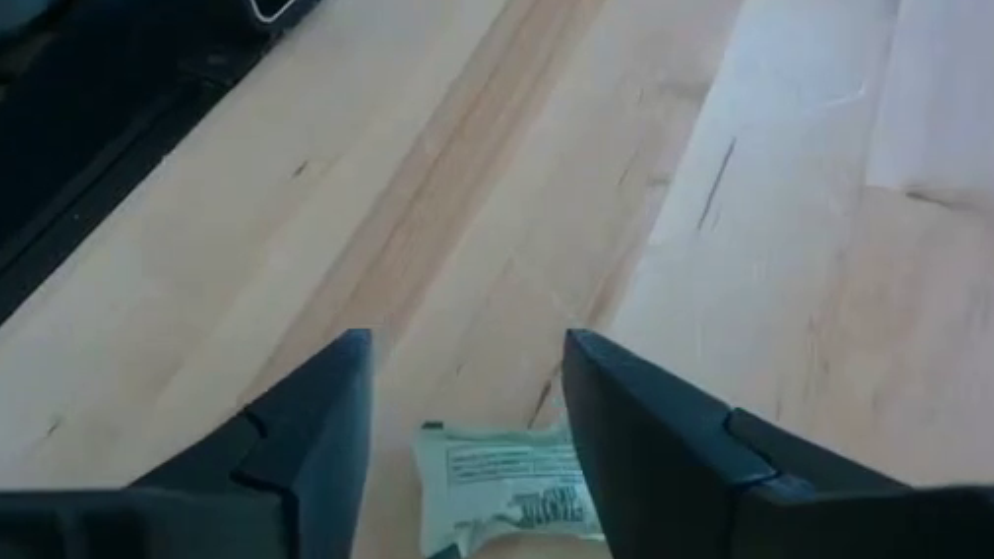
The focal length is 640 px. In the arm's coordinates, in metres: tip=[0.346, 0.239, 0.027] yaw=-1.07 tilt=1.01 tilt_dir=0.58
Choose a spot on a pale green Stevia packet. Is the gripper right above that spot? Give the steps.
Pale green Stevia packet: at (500, 477)
Going straight down, the gripper lands at: (490, 425)
Offset right in the image ≈ 0.002 m
Offset up in the image ≈ -0.011 m
Image right, in the arm's axes = (cos(yaw), sin(yaw)) = (cos(-1.07), sin(-1.07)) = (0.480, -0.877)
Image up, in the arm's axes = (-sin(yaw), cos(yaw)) = (0.877, 0.480)
Move = offset right · image right + offset up · image up = 0.002 · (0.480, -0.877) + (-0.011) · (0.877, 0.480) = (-0.009, -0.007) m
Goal = tip + move = (0.346, 0.239) + (-0.009, -0.007) = (0.337, 0.232) m
Length of the move = √((-0.009)² + (-0.007)²) = 0.011 m
Lined up (within 0.02 m)? 0.011 < 0.02, so yes
